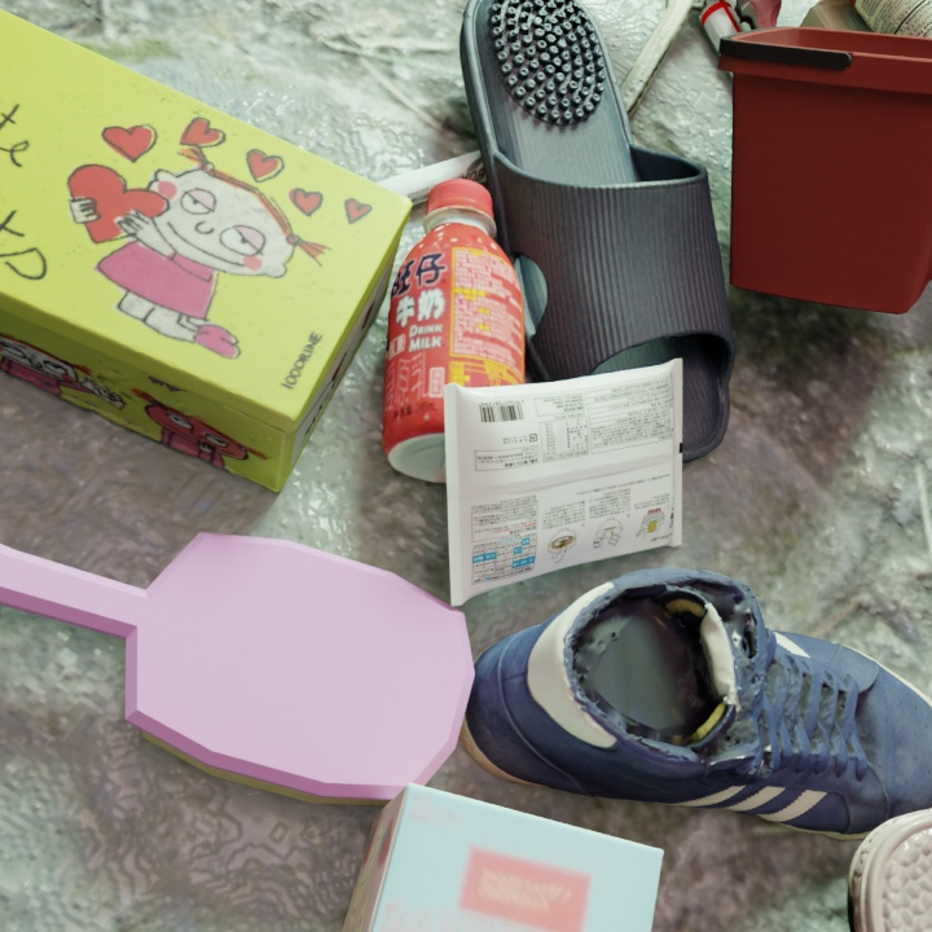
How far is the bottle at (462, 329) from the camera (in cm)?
53.3
